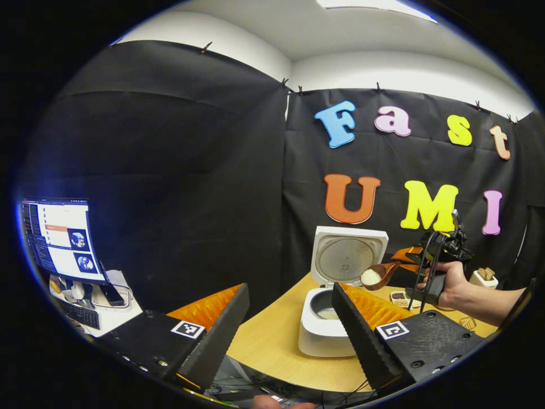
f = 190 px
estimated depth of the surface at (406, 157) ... 73.4 centimeters.
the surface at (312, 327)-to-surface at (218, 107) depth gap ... 40.4 centimeters.
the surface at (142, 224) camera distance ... 54.7 centimeters.
